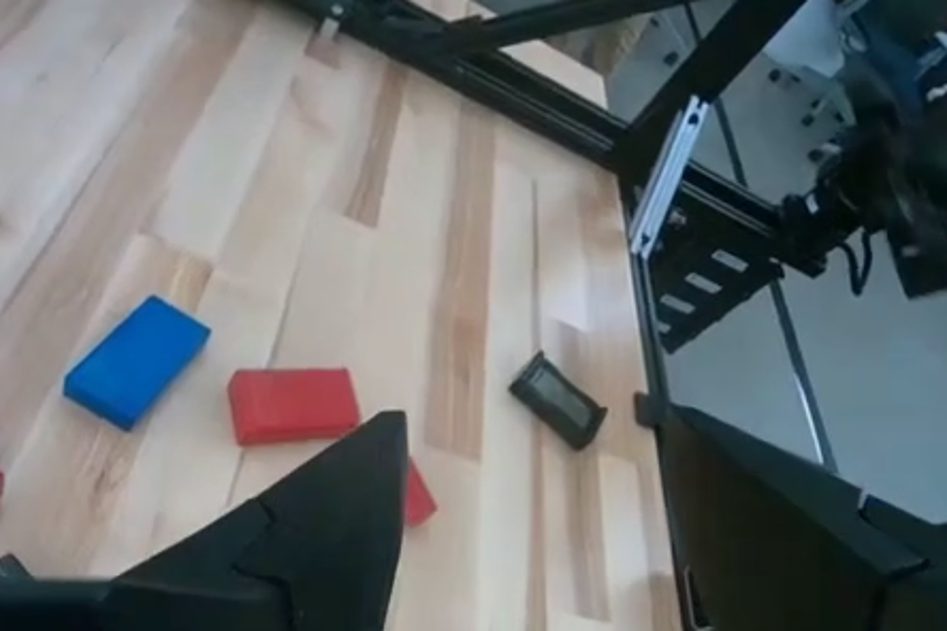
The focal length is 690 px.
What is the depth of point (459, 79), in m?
0.626
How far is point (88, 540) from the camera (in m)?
0.281
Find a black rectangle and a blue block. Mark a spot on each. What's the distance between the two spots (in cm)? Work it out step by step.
Black rectangle: pixel (557, 397), depth: about 45.1 cm
Blue block: pixel (139, 361), depth: about 32.0 cm
Difference in the image plane: about 21.1 cm
Depth difference = 45.1 - 32.0 = 13.1 cm
Total distance = sqrt(difference in the image plane^2 + depth difference^2) = sqrt(21.1^2 + 13.1^2) = 24.8 cm
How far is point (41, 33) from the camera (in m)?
0.424
